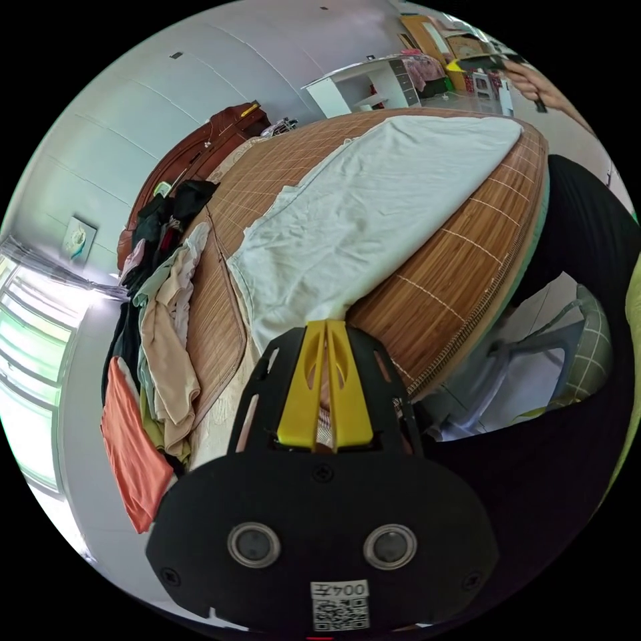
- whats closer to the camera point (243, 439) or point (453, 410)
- Between point (243, 439) and point (453, 410), the one closer to the camera is point (243, 439).
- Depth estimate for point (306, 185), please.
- Seen from the camera, point (306, 185) lies at a depth of 33.4cm.
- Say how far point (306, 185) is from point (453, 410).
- The straight-line distance between point (306, 185) and point (453, 410) is 78.6cm.
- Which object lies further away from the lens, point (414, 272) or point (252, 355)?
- Of point (414, 272) and point (252, 355), the camera is farther from point (252, 355).
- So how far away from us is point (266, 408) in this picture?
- The image puts point (266, 408) at a depth of 6.9cm.
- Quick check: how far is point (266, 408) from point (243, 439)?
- Point (266, 408) and point (243, 439) sit about 1.6cm from each other.
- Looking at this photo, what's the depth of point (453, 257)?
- In camera coordinates, point (453, 257) has a depth of 13.2cm.
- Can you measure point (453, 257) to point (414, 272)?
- Between point (453, 257) and point (414, 272), the distance is 3.8cm.
